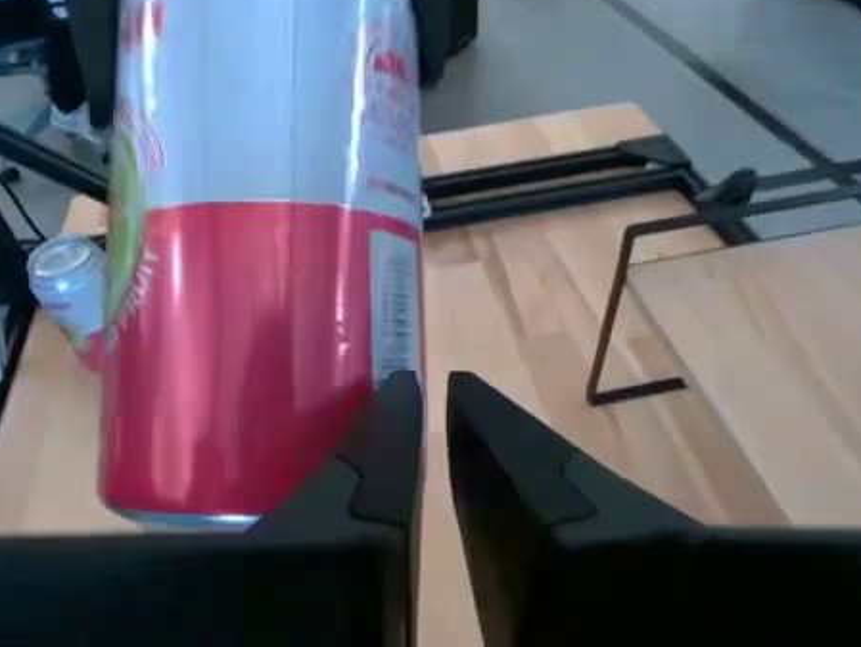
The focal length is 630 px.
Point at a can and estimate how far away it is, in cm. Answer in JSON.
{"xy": [265, 246], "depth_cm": 10.3}
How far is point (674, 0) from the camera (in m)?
2.872
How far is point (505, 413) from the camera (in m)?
0.088
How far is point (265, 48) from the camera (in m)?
0.106
